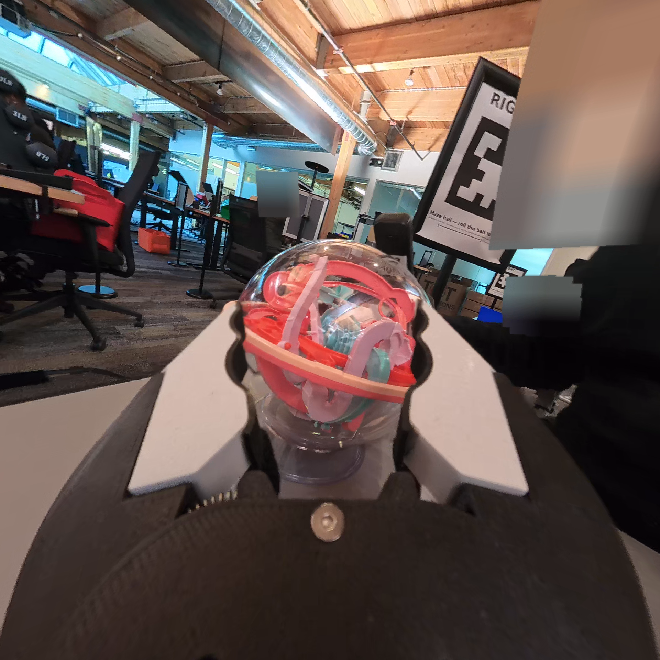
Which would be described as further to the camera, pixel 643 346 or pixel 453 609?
pixel 643 346

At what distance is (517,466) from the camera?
0.202 feet

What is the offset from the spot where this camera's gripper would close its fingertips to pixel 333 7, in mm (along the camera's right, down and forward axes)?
(47, -3847, 3160)

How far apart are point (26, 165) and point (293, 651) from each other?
1.50m

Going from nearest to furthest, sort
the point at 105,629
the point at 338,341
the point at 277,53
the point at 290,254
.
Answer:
the point at 105,629
the point at 338,341
the point at 290,254
the point at 277,53

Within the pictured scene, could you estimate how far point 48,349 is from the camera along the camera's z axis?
1344mm

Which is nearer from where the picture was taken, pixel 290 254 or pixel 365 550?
pixel 365 550

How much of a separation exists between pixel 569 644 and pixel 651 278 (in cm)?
39.3

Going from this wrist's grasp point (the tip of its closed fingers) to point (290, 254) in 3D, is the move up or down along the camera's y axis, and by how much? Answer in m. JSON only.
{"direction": "up", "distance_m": 0.032}

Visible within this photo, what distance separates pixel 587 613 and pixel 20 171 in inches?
55.27

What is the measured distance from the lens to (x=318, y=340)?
0.15 m

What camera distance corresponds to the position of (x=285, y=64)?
3329 mm

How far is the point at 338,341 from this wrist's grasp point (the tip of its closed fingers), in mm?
23

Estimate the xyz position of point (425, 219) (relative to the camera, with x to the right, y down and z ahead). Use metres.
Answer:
(0.194, -0.225, 0.567)

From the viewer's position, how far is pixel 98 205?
129.5cm

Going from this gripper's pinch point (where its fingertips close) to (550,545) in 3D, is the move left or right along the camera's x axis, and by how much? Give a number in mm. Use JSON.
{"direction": "right", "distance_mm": 39}

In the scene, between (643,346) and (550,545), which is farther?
(643,346)

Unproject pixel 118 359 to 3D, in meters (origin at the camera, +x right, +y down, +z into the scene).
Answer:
(-1.089, 0.153, 1.425)

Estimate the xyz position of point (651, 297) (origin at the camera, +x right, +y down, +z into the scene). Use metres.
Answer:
(0.323, -0.033, 0.278)

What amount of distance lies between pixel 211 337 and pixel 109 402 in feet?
0.59

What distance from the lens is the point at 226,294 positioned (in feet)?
9.78

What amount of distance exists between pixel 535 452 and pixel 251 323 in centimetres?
12.6

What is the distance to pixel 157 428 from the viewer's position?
0.07 metres

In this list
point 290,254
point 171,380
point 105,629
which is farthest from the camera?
point 290,254

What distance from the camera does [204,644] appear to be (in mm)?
37

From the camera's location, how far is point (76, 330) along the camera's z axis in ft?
5.13

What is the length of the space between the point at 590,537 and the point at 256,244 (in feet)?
7.93
